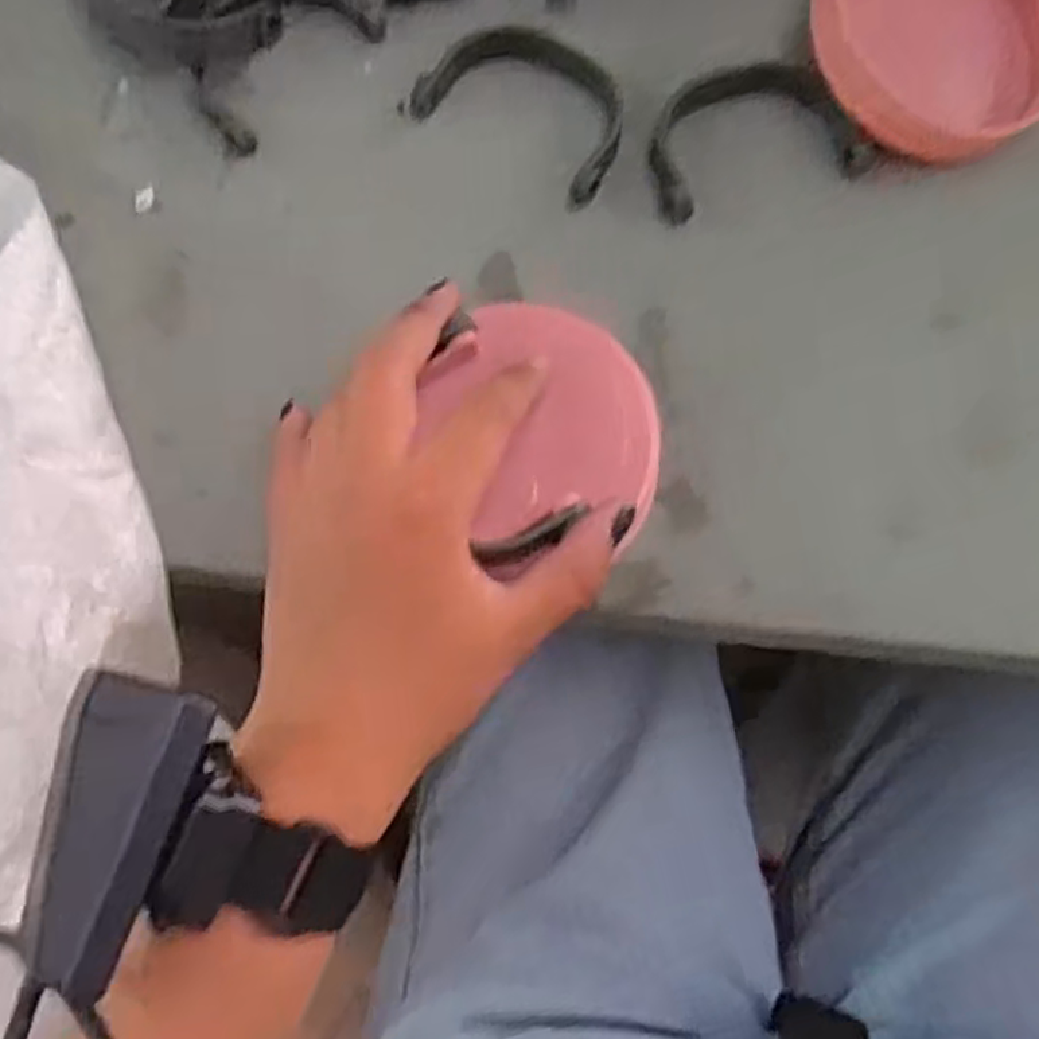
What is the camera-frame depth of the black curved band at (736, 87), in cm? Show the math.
Opposite edges: (658, 206), (876, 147)
Physical size across the view: about 8.3 cm
Apparent size = sqrt((876 - 658)^2 + (206 - 147)^2) = 226 px
Focal length: about 980 px
Distance = focal length * physical size / apparent size = 980 * 8.3 / 226 = 36.0 cm
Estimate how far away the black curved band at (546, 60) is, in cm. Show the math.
Opposite edges: (419, 75), (603, 179)
Physical size across the view: about 7.9 cm
Apparent size = sqrt((603 - 419)^2 + (179 - 75)^2) = 211 px
Distance = focal length * physical size / apparent size = 980 * 7.9 / 211 = 36.7 cm
